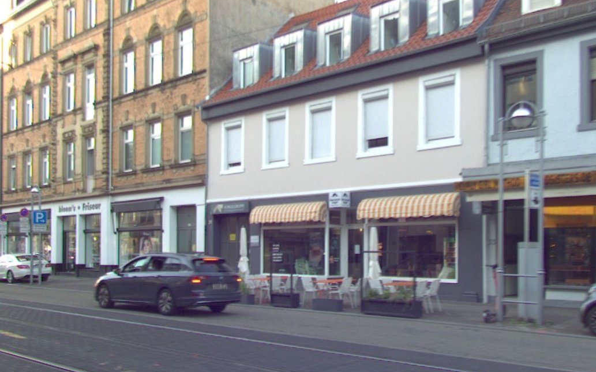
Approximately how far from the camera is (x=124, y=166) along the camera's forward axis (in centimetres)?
2920

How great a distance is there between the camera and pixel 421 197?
57.7 feet

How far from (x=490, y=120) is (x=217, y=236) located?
12341mm

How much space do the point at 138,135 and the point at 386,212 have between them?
15110 millimetres

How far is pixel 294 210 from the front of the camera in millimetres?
20568

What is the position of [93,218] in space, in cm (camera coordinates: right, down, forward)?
(-1131, 175, 3177)

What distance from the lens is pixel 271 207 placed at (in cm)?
2168

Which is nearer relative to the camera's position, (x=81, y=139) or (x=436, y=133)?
(x=436, y=133)

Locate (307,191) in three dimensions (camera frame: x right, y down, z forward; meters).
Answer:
(0.34, 0.21, 20.78)

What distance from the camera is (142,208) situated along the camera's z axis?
27.5m

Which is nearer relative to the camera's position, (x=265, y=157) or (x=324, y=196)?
(x=324, y=196)

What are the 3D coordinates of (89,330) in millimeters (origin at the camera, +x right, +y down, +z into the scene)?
(-3764, 2533, 10181)

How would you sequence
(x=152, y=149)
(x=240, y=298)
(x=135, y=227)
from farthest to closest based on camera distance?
(x=135, y=227)
(x=152, y=149)
(x=240, y=298)

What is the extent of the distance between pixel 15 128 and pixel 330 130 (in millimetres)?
25658

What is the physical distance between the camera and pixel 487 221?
53.1ft

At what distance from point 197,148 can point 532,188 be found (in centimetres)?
1515

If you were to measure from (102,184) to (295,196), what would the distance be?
13.1m

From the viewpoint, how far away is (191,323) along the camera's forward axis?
12222 mm

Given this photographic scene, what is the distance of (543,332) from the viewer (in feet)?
36.0

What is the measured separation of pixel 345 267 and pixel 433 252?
475 centimetres

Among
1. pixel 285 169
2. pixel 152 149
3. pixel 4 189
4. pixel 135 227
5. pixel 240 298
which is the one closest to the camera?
pixel 240 298

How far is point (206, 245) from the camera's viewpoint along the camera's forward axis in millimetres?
24200

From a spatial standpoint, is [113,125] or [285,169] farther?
[113,125]
